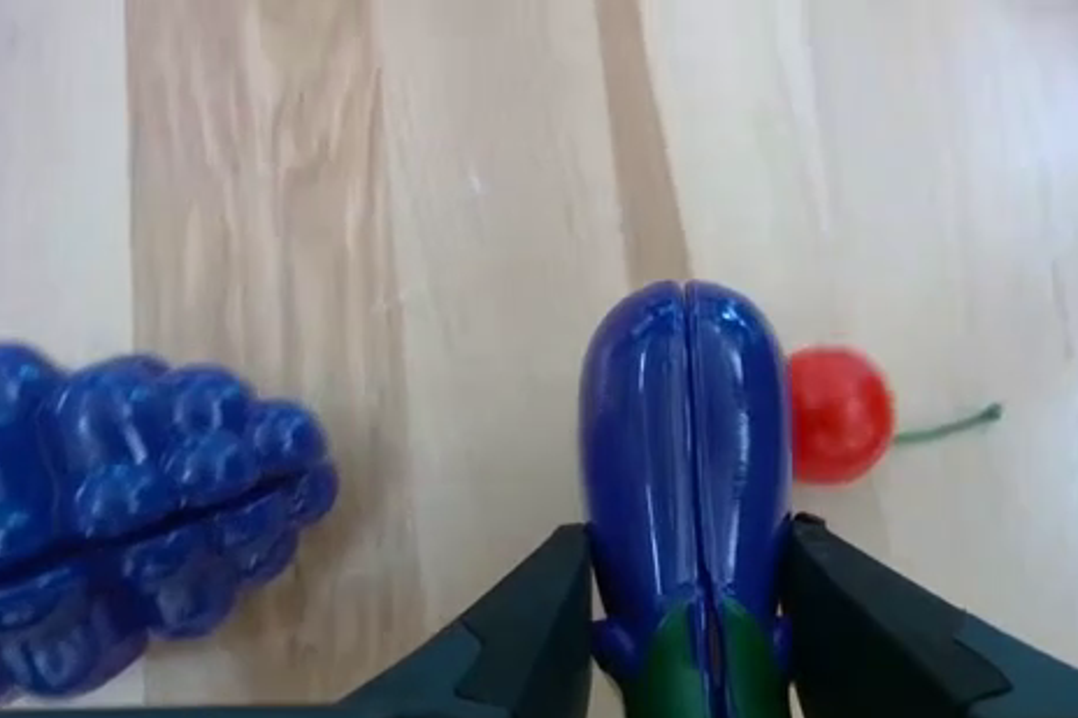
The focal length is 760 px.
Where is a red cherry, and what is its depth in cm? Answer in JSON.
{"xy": [842, 398], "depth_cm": 12.7}
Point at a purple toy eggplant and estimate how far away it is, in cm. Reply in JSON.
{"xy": [681, 379], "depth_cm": 10.0}
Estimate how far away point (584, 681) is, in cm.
8.9
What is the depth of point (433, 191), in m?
0.14
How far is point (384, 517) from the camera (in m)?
0.14
